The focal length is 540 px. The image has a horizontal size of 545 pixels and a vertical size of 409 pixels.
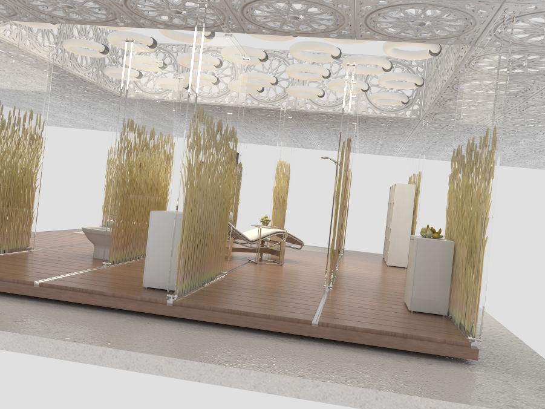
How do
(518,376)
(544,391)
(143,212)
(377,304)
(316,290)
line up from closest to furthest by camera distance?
(544,391)
(518,376)
(377,304)
(316,290)
(143,212)

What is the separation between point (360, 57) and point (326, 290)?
342 cm

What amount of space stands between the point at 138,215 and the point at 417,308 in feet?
11.7

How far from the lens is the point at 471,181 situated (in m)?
4.74

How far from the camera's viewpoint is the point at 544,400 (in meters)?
3.51

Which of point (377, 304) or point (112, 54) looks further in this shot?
point (112, 54)

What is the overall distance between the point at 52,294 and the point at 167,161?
3.18m

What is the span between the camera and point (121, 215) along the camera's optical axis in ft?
20.6

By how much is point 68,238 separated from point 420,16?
6261 millimetres

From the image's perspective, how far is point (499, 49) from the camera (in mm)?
4184

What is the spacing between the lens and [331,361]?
3.88 metres

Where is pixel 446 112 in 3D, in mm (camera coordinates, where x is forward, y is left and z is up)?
(9434, -3055, 1613)

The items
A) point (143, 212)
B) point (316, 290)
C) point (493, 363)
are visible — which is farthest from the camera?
point (143, 212)

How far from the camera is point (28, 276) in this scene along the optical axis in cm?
499

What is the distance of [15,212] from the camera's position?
6.31m

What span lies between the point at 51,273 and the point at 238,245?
5.38 meters

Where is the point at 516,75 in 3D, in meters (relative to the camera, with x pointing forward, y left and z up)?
(6.64, -3.02, 1.59)

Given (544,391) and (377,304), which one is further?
(377,304)

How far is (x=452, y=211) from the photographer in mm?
5552

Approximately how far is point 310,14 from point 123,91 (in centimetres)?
232

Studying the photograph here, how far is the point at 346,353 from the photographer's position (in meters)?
4.15

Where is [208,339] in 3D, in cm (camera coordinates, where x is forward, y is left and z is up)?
(413, 49, -103)

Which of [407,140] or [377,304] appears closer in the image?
[377,304]
